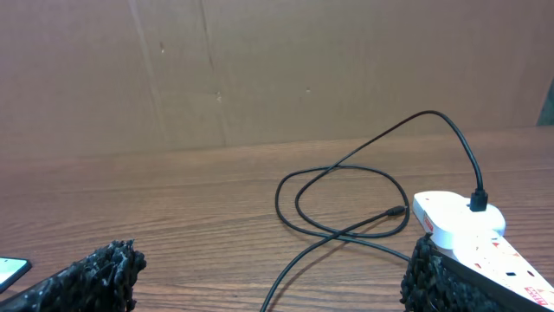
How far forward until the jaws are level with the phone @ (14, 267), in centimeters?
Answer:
about 18.8 cm
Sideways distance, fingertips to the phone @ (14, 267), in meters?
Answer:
left: 0.331 m
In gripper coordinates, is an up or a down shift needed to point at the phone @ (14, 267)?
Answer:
down
